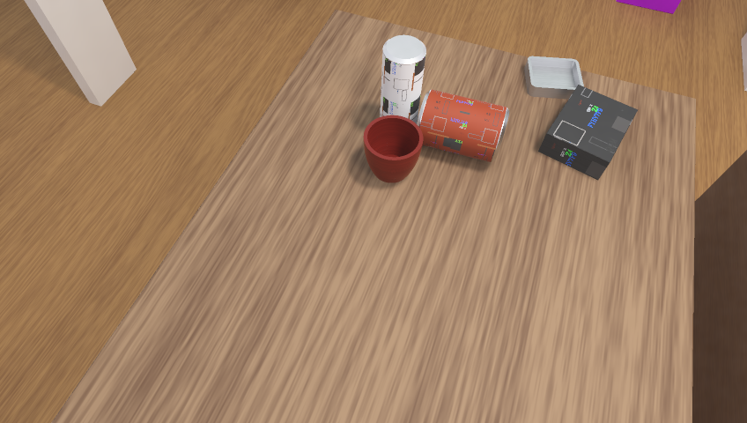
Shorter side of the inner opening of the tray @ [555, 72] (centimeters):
6.0
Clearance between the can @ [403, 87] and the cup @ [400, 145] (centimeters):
1.8
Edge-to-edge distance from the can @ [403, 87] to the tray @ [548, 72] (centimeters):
18.3
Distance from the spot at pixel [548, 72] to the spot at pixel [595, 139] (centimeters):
17.2
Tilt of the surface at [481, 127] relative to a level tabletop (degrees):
38
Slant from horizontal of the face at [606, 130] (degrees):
0
